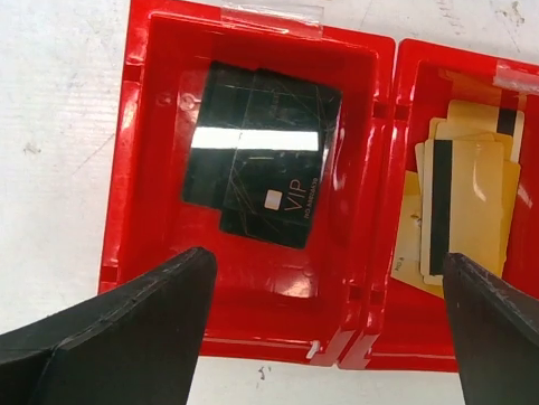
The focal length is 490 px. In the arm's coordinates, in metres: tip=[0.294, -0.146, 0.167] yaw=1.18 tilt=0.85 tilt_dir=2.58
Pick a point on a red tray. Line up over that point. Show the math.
Red tray: pixel (311, 307)
Spot straight below the gripper: (291, 222)
Gap right in the image ≈ 0.013 m
Gap up in the image ≈ -0.054 m
Image right, in the arm's axes = (cos(yaw), sin(yaw)) = (cos(1.18), sin(1.18)) = (0.381, 0.925)
Image up, in the arm's axes = (-sin(yaw), cos(yaw)) = (-0.925, 0.381)
Move = gap right · image right + gap up · image up = 0.013 · (0.381, 0.925) + (-0.054) · (-0.925, 0.381) = (0.055, -0.009) m
New position = tip + move = (0.294, -0.146) + (0.055, -0.009) = (0.349, -0.155) m
Length of the move = √(0.055² + (-0.009)²) = 0.056 m
Lined up before moving (within 0.02 m)? 0.056 ≥ 0.02, so no
